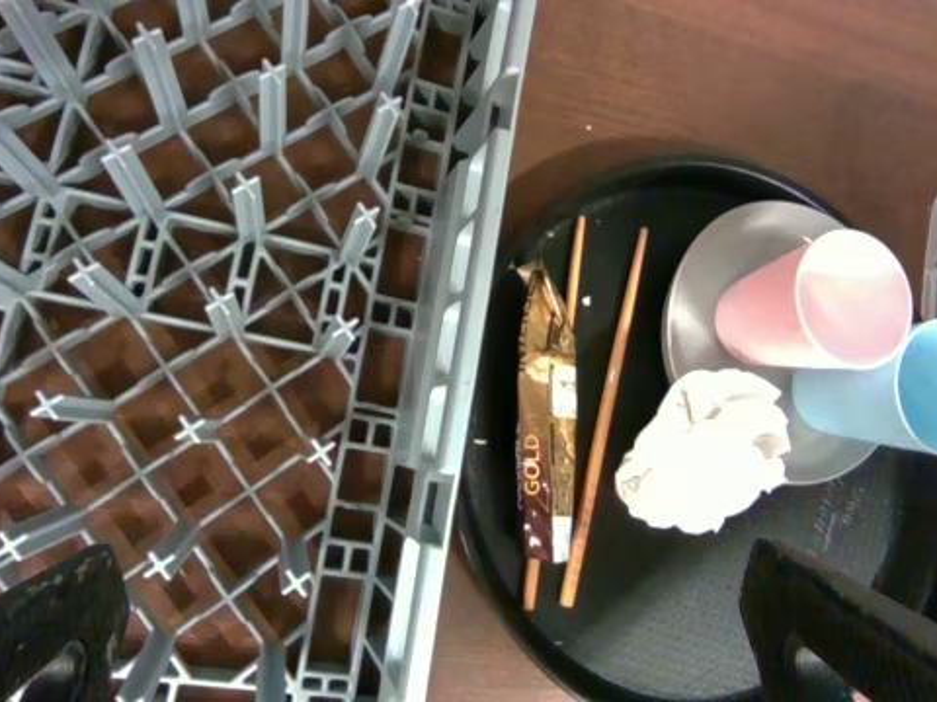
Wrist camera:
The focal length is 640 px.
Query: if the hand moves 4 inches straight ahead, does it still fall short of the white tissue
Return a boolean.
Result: True
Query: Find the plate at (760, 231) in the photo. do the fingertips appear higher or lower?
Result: Lower
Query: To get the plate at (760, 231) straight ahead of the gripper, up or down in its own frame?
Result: down
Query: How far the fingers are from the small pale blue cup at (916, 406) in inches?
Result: 15.1
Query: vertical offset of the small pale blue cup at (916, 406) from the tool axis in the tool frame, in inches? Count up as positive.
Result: -4.5
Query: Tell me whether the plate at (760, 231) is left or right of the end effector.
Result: right
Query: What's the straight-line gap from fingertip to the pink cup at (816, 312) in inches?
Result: 12.6
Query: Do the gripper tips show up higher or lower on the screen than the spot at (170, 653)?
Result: Higher
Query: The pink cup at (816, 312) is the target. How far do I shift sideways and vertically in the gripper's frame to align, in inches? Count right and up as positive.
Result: (8.0, -2.3)
